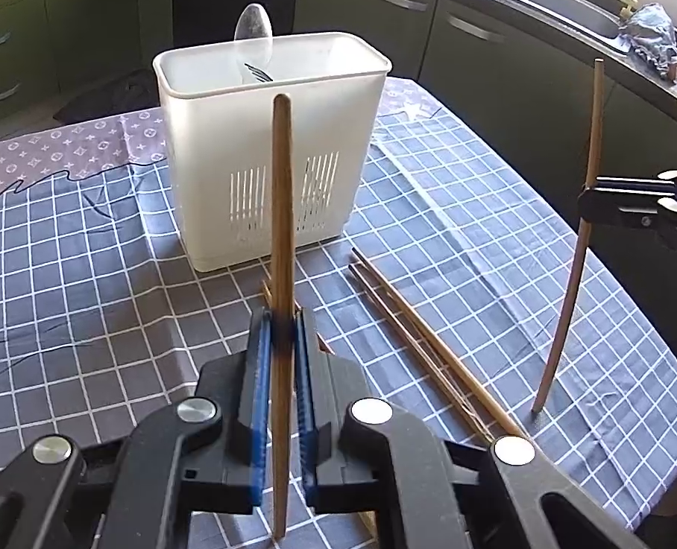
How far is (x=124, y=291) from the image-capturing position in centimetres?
31.8

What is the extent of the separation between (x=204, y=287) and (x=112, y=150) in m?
0.203

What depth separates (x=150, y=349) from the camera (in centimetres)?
29.4

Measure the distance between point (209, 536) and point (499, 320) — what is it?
0.265m

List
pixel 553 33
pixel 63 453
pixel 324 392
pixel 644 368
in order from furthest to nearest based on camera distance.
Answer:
pixel 553 33 > pixel 644 368 > pixel 324 392 > pixel 63 453

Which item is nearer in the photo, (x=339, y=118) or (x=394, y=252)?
(x=339, y=118)

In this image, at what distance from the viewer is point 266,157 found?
27.7 cm

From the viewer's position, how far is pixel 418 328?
34.0 centimetres

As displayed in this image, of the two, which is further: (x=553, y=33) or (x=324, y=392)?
(x=553, y=33)

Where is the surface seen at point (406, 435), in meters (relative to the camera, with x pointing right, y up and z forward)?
(0.012, -0.028, 0.076)

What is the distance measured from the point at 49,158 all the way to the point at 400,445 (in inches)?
18.30

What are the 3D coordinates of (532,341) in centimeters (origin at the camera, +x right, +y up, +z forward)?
(15.8, -5.8, 34.7)

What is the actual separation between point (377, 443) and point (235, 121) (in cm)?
21.3

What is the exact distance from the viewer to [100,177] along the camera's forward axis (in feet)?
1.268

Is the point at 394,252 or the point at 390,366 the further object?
the point at 394,252

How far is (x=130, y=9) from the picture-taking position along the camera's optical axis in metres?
1.500

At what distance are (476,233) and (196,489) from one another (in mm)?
391

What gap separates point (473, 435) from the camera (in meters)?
0.293

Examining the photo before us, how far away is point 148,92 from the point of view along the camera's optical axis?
1699 mm

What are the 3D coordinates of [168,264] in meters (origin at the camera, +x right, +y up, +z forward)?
(-0.131, 0.006, 0.340)

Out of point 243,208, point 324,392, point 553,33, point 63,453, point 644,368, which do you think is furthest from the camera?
point 553,33

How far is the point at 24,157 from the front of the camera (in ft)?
1.270

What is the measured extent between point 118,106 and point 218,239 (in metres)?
1.653
